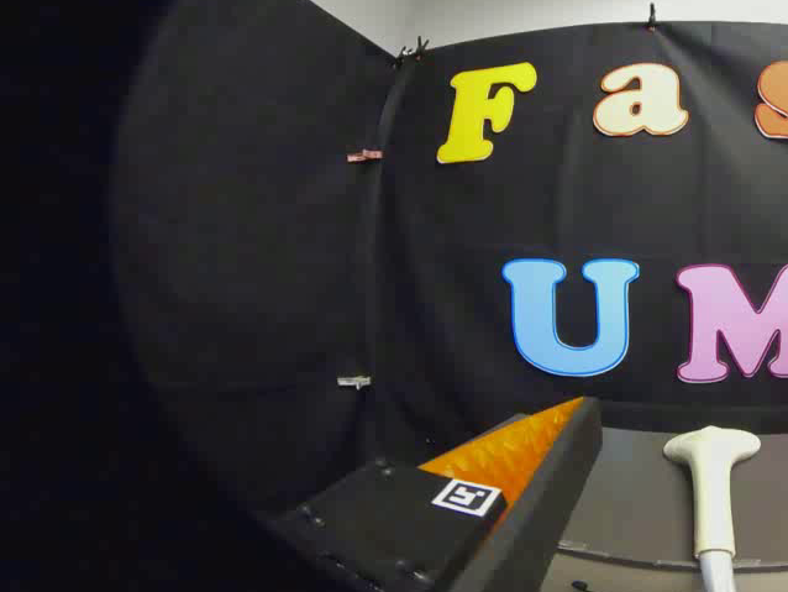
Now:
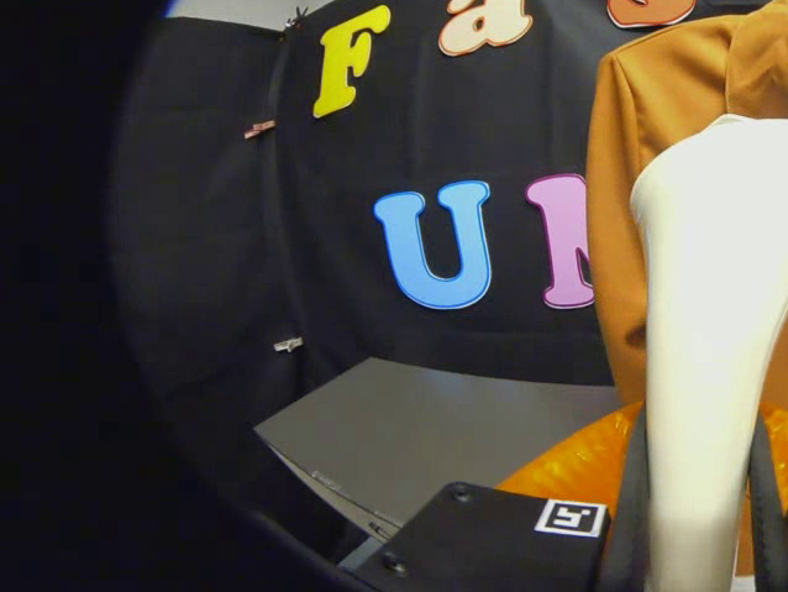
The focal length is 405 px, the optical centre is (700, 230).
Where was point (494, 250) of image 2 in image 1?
[634, 325]
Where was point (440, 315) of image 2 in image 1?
[559, 381]
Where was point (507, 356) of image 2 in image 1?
[626, 425]
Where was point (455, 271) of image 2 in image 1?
[588, 341]
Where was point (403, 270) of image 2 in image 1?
[526, 333]
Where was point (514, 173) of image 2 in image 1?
[664, 258]
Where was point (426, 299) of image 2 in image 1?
[548, 365]
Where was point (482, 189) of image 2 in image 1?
[631, 269]
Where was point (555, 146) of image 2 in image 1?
[707, 238]
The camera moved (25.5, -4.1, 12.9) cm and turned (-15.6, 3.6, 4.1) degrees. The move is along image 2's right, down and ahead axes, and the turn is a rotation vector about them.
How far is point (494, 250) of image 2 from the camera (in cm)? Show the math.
Match in image 1: (634, 325)
Lens distortion: too large to triangulate
Depth by eye: about 81.2 cm
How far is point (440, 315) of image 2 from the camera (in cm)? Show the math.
Match in image 1: (559, 381)
Lens distortion: too large to triangulate
Depth by eye: about 81.8 cm
